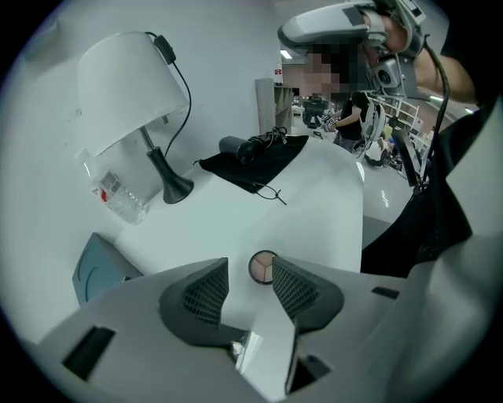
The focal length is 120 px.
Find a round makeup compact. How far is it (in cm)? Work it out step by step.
Location: (262, 268)
Edges: (258, 283), (264, 250)
Size in pixels = sqrt((264 - 258)^2 + (283 - 250)^2) = 34 px
Actual size ≈ 4.8 cm
Distance from the camera = focal length * actual size / size in pixels = 120 * 4.8 / 34 = 16.9 cm
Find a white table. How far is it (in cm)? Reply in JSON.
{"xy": [314, 205], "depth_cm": 23.8}
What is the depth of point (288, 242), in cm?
19.4
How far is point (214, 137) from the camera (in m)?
0.514
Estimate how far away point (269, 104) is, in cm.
74.2
